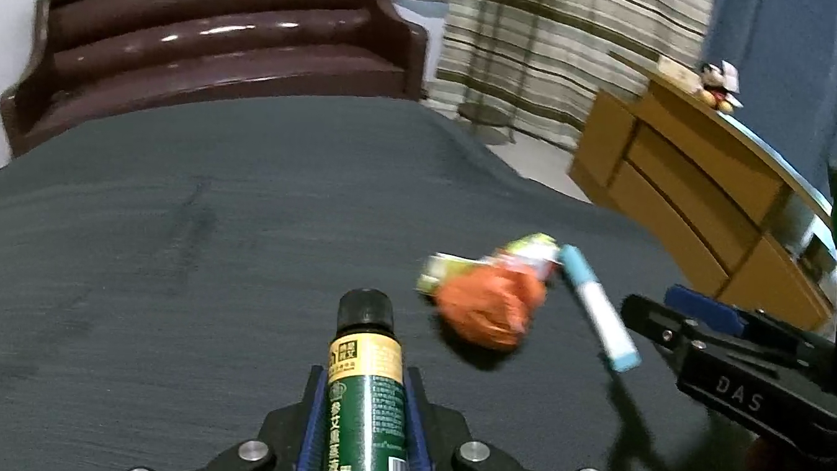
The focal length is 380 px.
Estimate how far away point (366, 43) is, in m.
1.651
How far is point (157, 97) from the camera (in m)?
1.141
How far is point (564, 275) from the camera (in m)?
0.227
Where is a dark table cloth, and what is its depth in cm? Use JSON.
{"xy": [116, 303], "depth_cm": 17.5}
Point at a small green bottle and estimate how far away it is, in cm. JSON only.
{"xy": [365, 468], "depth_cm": 8.7}
